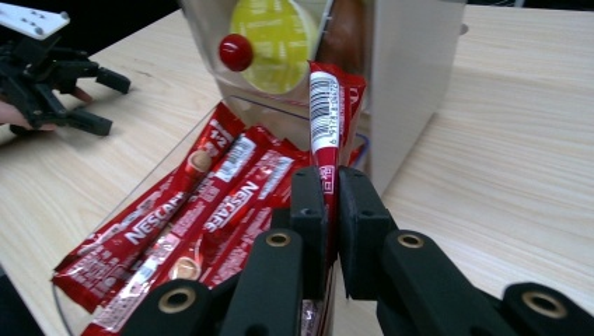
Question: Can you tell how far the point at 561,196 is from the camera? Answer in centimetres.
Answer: 21.7

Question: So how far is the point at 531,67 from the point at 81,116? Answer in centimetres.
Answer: 49.8

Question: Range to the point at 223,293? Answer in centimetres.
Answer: 6.3

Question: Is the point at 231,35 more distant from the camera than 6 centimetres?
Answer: Yes

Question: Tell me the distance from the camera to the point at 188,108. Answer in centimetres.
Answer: 38.0

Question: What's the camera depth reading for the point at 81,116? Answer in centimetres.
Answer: 34.6

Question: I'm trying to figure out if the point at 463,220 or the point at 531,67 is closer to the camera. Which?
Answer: point at 463,220

